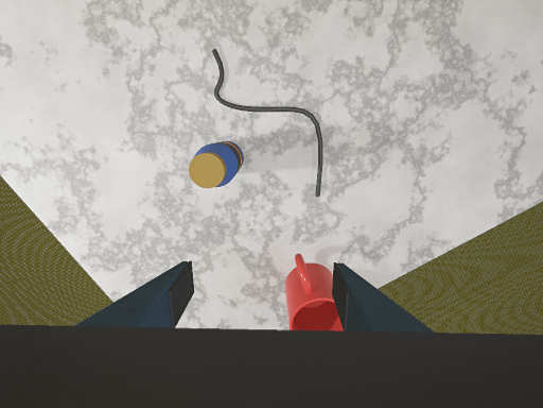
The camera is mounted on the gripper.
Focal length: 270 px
How far apart sideways are the gripper tips and the mug, and in what direction, in inches? -> right: 2
my fingertips and the bottle: how far apart, in inches? Just the number. -> 5
In tool terms, how much left/right and up/down until the tool tip points at the spot at (281,5), in inches? -> right: 0; up: 8
Per the end effector's camera, does it need to go up or down to point at the mug? -> down
What's the along-axis gap between the gripper tips and the spot at (281,5), in inches? Just the number. -> 9
